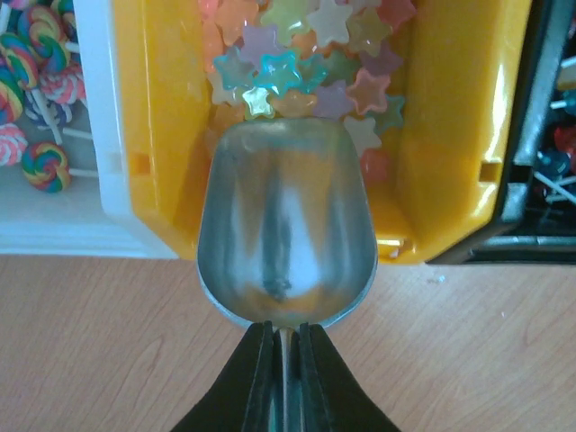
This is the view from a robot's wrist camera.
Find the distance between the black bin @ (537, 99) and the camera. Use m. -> about 0.105 meters
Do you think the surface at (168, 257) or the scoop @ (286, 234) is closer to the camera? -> the scoop @ (286, 234)
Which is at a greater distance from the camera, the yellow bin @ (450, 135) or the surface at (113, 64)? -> the yellow bin @ (450, 135)
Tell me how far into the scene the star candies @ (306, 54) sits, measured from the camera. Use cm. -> about 16.0 centimeters
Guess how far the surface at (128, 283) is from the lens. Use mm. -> about 216 millimeters
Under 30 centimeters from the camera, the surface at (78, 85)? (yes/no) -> yes
